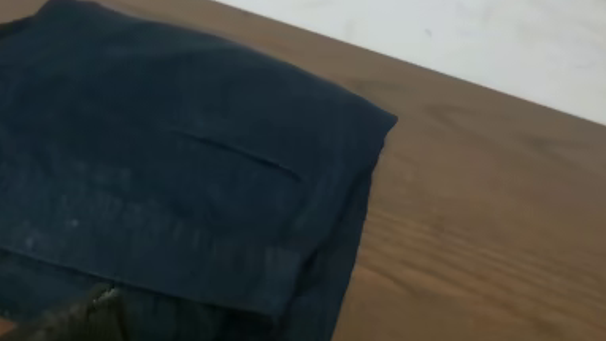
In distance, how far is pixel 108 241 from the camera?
0.876 ft

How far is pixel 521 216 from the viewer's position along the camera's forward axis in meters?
0.40

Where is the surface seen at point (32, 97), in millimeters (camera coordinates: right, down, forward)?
(-150, -42, 307)

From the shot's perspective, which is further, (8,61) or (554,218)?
(554,218)

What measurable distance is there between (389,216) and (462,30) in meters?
0.28

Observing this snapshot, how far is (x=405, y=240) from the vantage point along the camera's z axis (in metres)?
0.35

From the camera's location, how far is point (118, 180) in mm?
287

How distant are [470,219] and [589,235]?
108 mm

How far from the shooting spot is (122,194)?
0.28 metres

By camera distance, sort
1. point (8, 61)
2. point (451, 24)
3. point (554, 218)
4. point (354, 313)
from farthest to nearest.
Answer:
point (451, 24), point (554, 218), point (8, 61), point (354, 313)

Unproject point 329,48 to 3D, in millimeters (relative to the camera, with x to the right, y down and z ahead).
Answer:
(30, -134, 560)

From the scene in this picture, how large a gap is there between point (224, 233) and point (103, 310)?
18.9cm

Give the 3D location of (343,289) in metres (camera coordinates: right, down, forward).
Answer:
(0.025, 0.069, 0.306)

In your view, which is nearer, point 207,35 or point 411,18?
point 207,35

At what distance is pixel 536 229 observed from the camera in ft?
1.28

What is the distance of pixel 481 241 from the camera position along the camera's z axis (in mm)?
366

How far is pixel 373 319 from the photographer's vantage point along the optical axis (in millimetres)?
298

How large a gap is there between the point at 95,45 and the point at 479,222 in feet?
0.98

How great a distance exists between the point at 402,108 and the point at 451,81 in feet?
0.36

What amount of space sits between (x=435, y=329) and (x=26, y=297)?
0.685 feet

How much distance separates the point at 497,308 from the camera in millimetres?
320

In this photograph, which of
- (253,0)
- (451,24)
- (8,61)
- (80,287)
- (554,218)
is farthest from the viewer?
(253,0)

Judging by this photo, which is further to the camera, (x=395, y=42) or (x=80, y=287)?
(x=395, y=42)
